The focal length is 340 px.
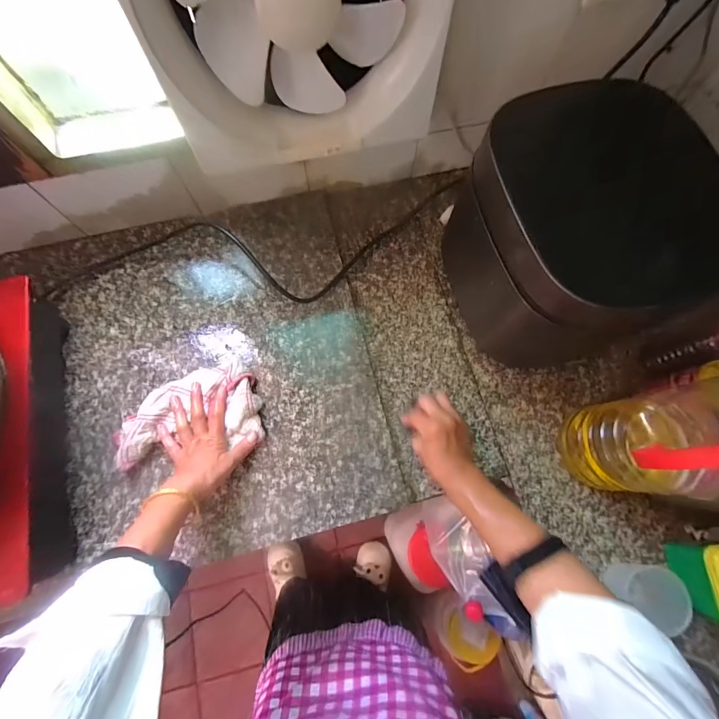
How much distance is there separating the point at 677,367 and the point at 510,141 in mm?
403

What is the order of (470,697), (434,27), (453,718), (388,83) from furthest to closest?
(470,697)
(453,718)
(388,83)
(434,27)

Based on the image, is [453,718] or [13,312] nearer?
[13,312]

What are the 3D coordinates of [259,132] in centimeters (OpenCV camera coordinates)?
(-13.0, -29.7, 45.0)

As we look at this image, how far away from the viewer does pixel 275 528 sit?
1.562ft

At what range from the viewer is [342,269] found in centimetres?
58.6

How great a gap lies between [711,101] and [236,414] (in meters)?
0.94

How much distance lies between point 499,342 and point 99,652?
0.57m

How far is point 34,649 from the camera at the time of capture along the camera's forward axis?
25.7 cm

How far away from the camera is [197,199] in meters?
0.59

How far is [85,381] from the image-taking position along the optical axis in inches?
21.03

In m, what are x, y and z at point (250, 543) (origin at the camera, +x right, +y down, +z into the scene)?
(-0.148, 0.250, 0.470)

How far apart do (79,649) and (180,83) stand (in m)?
0.53

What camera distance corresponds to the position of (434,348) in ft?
1.86

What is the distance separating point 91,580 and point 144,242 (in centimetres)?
51.5

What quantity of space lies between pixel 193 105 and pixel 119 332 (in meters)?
0.35

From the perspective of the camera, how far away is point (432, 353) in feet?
1.86

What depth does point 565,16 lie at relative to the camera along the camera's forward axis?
0.49m

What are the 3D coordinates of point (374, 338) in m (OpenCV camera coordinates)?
(0.025, -0.035, 0.571)

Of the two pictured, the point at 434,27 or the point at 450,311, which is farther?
the point at 450,311

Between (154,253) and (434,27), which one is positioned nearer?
(434,27)

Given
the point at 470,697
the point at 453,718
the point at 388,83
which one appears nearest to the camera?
the point at 388,83

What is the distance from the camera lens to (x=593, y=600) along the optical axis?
0.953 ft
